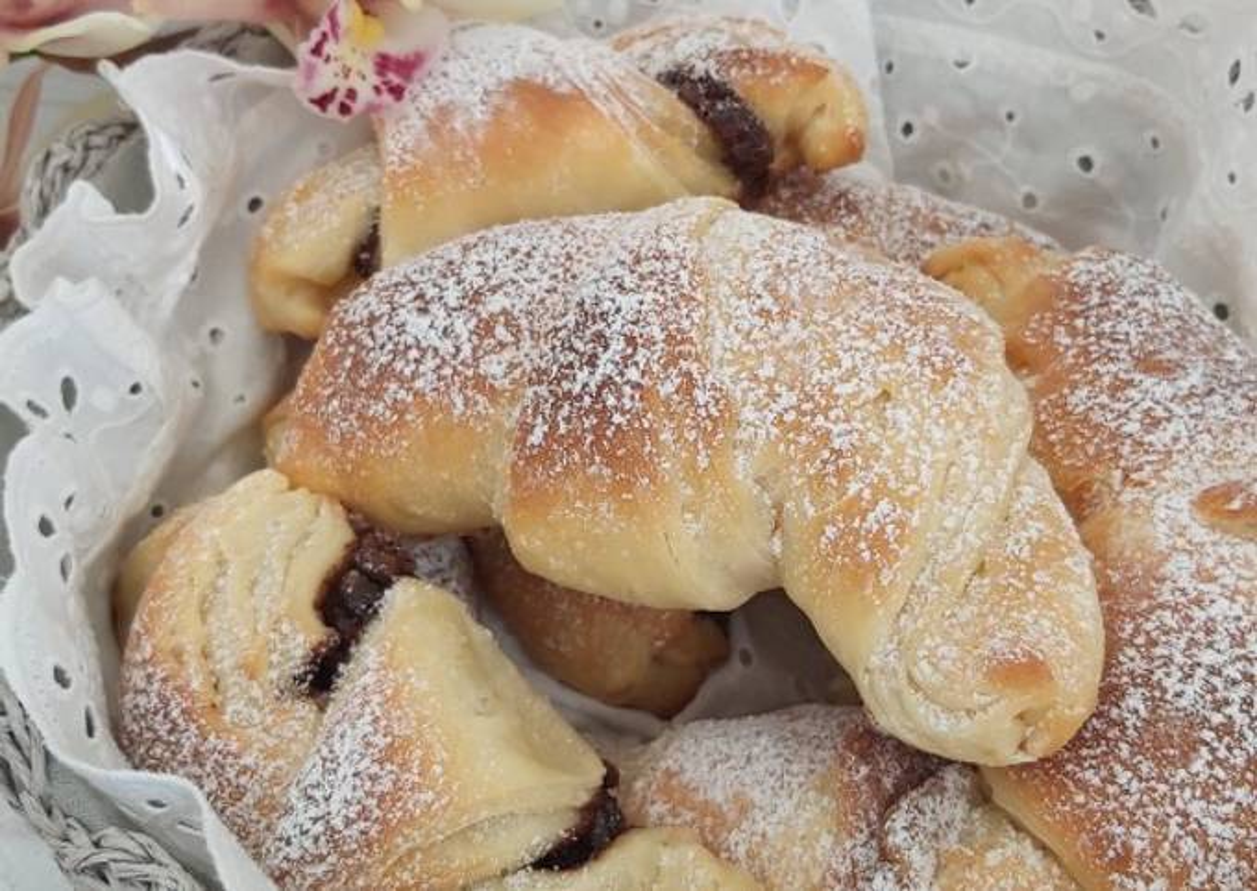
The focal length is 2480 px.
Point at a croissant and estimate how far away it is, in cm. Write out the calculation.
Position in the image: (727, 451)
Edges: (342, 304), (1097, 607)
Span in pixels = sqrt((1097 - 342)^2 + (607 - 304)^2) = 814 px
True span: about 11.5 cm
Distance from the camera = focal length * true span / span in pixels = 2480 * 11.5 / 814 = 35.0 cm
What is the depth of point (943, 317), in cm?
35.7
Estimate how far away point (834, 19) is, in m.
0.45
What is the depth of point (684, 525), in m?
0.35
